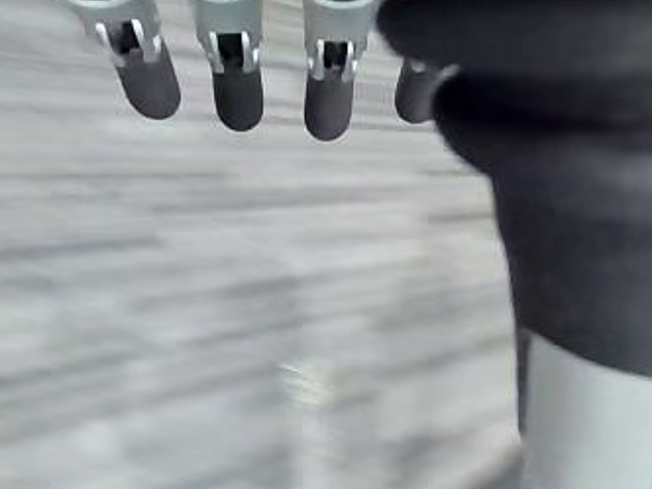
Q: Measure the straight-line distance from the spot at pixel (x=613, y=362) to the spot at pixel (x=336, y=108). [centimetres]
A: 11.5 centimetres
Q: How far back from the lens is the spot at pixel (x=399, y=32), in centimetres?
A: 6.4 centimetres
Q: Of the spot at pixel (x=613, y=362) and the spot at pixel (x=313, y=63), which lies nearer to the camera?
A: The spot at pixel (x=613, y=362)
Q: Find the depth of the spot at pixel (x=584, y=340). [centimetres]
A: 6.5 centimetres
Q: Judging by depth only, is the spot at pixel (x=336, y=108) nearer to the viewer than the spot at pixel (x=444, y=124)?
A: No
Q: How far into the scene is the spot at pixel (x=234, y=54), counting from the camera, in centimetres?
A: 16.3 centimetres
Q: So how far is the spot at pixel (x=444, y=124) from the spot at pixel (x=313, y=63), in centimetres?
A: 8.8 centimetres
